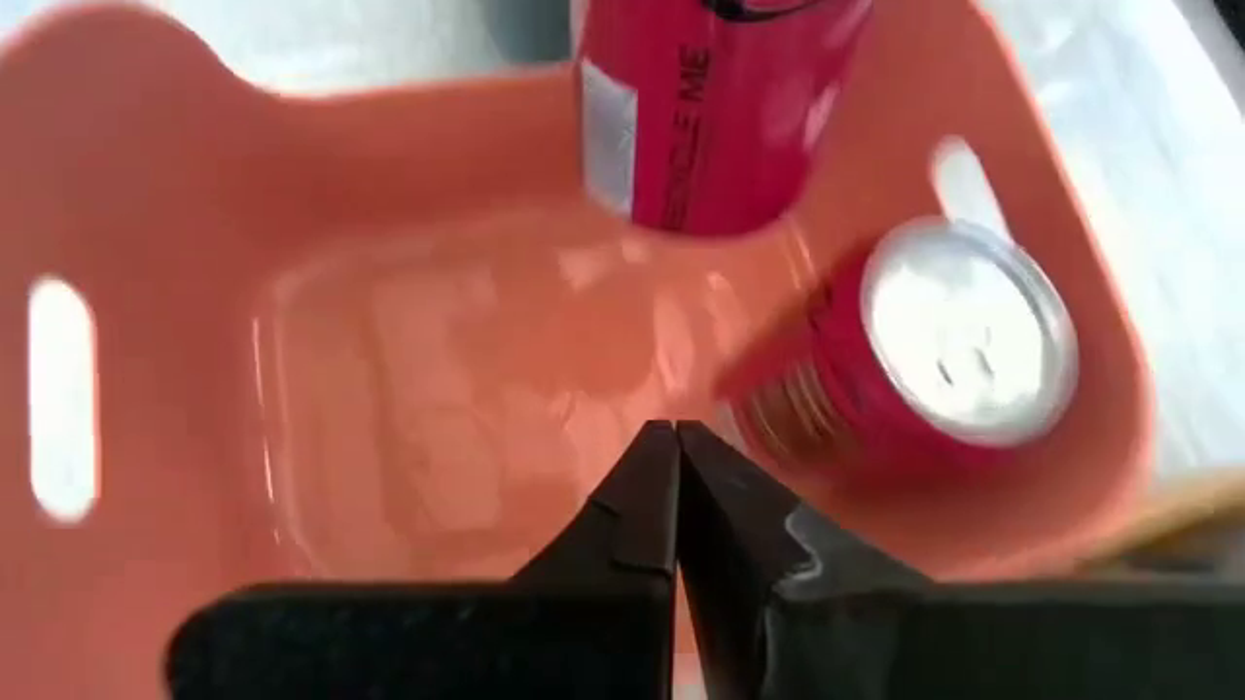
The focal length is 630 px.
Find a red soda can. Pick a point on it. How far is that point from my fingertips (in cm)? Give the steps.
Where the fingertips would meet: at (682, 460), depth: about 10.9 cm
Red soda can: at (915, 380), depth: about 15.3 cm
Forward = object depth - fingertip depth = 15.3 - 10.9 = 4.4 cm
Right of the fingertips: about 6.1 cm
Down from the fingertips: about -1.2 cm
Total distance = sqrt(forward^2 + right^2 + down^2) = sqrt(4.4^2 + 6.1^2 + (-1.2)^2) = 7.6 cm
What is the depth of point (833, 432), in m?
0.176
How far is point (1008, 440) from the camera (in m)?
0.150
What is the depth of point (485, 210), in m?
0.274
